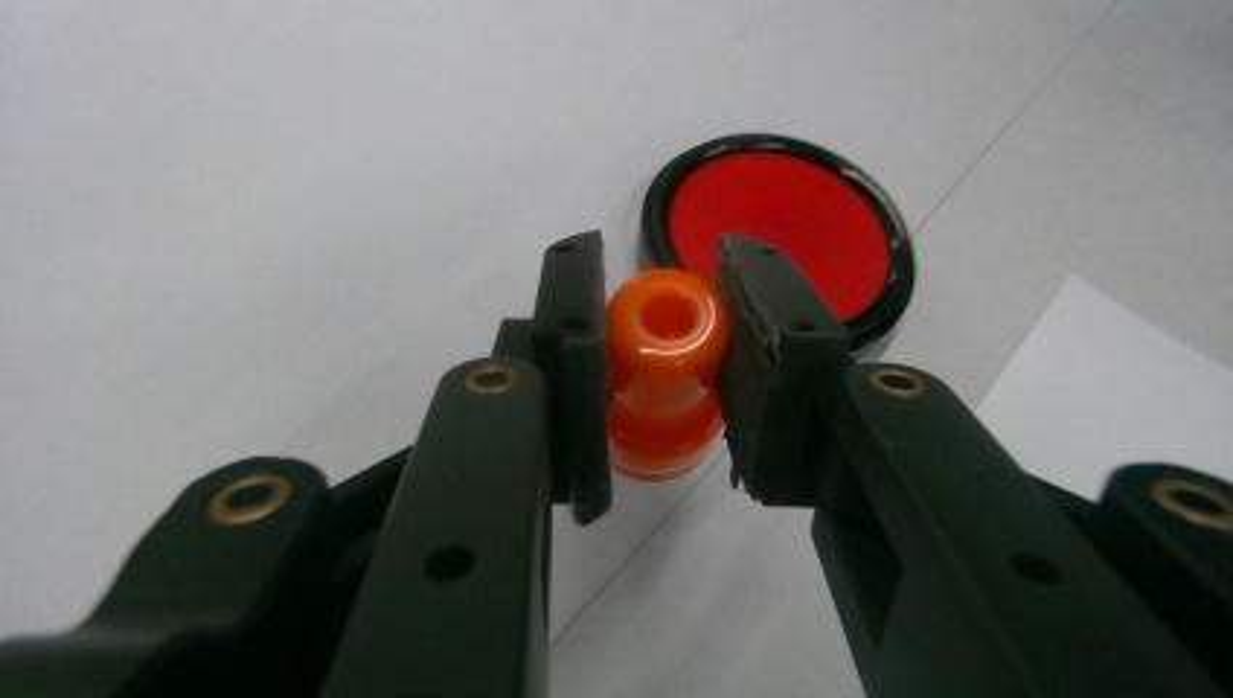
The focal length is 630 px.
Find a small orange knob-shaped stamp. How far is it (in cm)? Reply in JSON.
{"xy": [664, 309], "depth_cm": 10.1}
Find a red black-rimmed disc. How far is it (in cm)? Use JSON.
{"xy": [763, 187], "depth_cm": 16.2}
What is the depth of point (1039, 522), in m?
0.06
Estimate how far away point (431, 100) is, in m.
0.18
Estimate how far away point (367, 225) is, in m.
0.16
